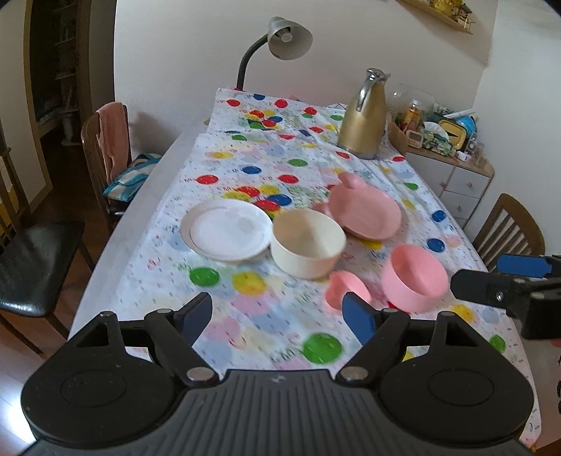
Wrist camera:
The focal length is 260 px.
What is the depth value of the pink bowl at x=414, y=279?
approx. 419 millimeters
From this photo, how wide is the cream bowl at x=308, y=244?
approx. 109 millimeters
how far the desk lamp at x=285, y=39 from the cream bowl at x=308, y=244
approx. 667 millimeters
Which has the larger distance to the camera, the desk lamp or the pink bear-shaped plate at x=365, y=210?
the desk lamp
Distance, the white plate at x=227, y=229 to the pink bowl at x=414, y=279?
approx. 342 millimeters
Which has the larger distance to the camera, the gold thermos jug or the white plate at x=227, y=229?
the gold thermos jug
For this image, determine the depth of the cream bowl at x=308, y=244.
approx. 443 millimeters
